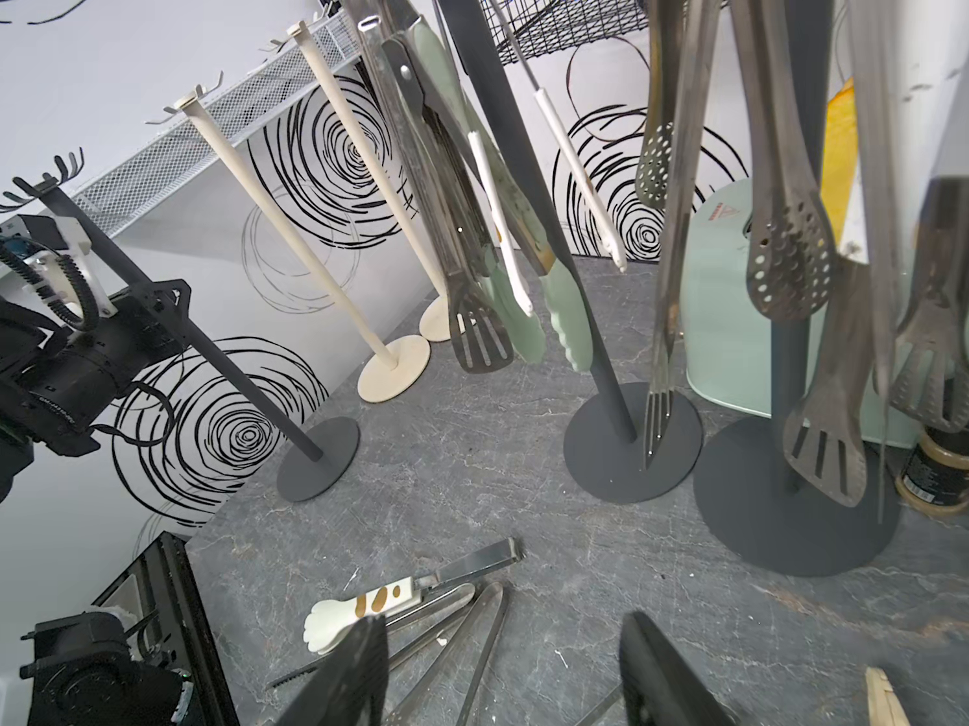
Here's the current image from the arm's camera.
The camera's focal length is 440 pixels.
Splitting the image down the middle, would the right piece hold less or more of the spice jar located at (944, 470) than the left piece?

more

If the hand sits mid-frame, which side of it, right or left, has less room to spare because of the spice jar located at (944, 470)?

right

